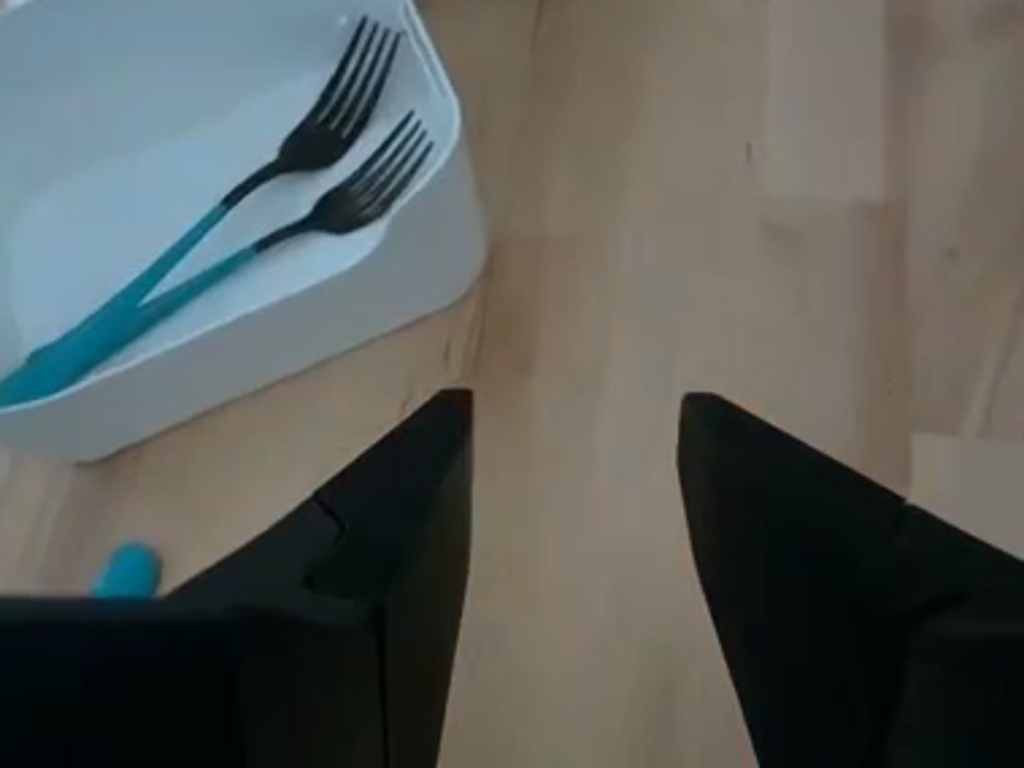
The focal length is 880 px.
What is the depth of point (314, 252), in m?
0.32
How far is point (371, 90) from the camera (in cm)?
34.1
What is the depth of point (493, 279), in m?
0.31
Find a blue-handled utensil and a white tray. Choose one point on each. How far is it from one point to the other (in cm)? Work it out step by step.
Blue-handled utensil: pixel (322, 136), depth ≈ 34.1 cm
White tray: pixel (47, 136), depth ≈ 33.9 cm
Difference across the image ≈ 10.8 cm
Depth difference = 34.1 - 33.9 = 0.2 cm
Straight-line distance = sqrt(difference across the image^2 + depth difference^2) = sqrt(10.8^2 + 0.2^2) = 10.8 cm
